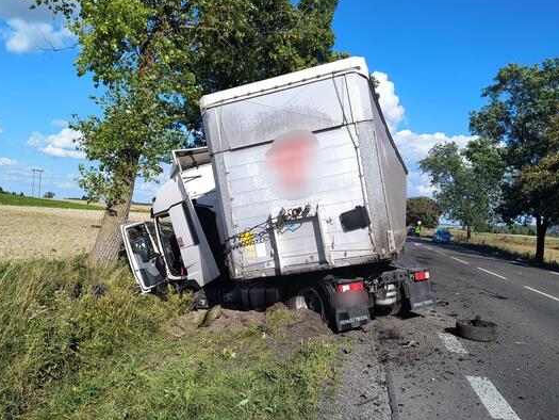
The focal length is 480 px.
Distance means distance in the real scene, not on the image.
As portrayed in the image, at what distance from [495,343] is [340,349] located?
236 cm

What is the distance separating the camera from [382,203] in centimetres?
668

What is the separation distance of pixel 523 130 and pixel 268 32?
23.9 meters

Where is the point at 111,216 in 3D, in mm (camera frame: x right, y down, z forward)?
(-3775, 157, 10816)

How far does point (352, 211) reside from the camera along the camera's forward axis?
6.67 m

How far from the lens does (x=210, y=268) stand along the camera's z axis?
30.3ft

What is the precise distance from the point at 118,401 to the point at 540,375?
14.9ft

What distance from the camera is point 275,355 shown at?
228 inches

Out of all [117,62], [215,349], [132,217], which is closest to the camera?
[215,349]

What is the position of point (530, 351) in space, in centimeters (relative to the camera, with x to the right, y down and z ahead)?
(342, 192, 635)

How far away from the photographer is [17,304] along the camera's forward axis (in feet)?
19.8

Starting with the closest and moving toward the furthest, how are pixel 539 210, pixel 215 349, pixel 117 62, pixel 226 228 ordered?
1. pixel 215 349
2. pixel 226 228
3. pixel 117 62
4. pixel 539 210

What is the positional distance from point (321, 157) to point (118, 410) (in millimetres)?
4111

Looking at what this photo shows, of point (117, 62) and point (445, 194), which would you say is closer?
point (117, 62)

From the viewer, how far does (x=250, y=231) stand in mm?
7114

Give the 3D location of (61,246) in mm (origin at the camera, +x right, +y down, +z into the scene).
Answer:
(-8036, 1357, 17797)

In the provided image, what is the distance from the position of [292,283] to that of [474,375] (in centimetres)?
323

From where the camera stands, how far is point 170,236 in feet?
33.2

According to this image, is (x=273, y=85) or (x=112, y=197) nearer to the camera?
(x=273, y=85)

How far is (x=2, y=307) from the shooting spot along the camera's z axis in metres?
5.70

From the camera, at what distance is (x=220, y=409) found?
4.03 m

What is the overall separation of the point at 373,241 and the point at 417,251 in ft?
77.7
